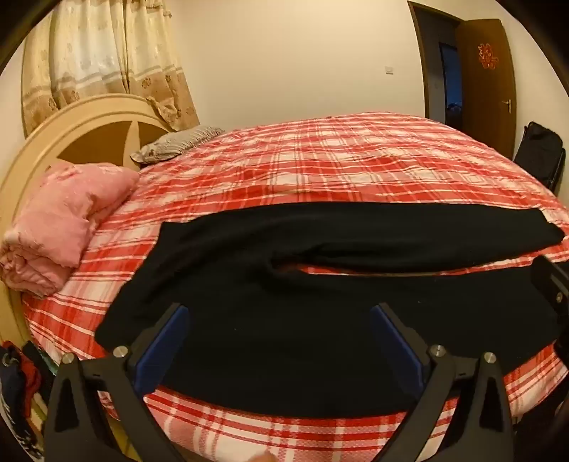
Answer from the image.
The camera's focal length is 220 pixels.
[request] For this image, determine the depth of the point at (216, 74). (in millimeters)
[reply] 1535 millimeters
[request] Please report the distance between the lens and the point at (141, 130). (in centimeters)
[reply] 103.4 centimeters
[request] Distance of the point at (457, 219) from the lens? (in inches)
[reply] 10.6 inches
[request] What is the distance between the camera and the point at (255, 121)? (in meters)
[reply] 1.852 meters
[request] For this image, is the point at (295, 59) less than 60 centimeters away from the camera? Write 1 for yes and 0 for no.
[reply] 0
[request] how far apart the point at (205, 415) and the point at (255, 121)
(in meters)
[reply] 2.160 meters
